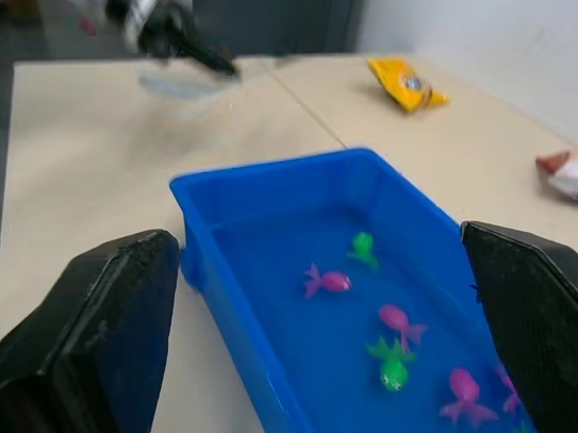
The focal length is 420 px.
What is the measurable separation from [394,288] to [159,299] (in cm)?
28.6

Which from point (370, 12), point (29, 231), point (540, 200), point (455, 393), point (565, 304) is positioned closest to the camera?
point (565, 304)

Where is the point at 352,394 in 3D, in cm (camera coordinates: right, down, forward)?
(4.1, 11.3, 26.3)

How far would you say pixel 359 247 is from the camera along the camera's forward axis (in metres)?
0.37

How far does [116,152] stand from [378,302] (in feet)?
1.10

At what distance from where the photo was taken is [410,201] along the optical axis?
0.34m

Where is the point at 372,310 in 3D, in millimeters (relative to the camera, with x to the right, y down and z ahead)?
(64, 73, 320)

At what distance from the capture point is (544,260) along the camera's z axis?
0.07m

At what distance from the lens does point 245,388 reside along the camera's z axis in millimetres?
264

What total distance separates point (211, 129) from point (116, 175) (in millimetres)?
146

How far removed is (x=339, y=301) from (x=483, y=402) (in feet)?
0.39

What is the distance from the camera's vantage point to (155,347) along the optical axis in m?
0.08

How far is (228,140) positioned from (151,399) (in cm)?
47.3

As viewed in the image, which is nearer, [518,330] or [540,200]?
[518,330]

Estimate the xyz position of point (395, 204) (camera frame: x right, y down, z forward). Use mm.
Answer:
(90, -10, 351)

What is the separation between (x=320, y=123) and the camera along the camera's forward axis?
0.60 metres

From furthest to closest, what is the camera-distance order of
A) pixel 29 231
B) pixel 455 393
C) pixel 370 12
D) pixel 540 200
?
pixel 370 12
pixel 540 200
pixel 29 231
pixel 455 393

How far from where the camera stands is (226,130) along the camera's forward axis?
1.795ft

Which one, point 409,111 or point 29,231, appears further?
point 409,111

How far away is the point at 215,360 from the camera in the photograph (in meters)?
0.28

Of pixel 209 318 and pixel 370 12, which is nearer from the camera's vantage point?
pixel 209 318

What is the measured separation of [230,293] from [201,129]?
1.143 ft

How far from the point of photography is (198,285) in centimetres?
31.2
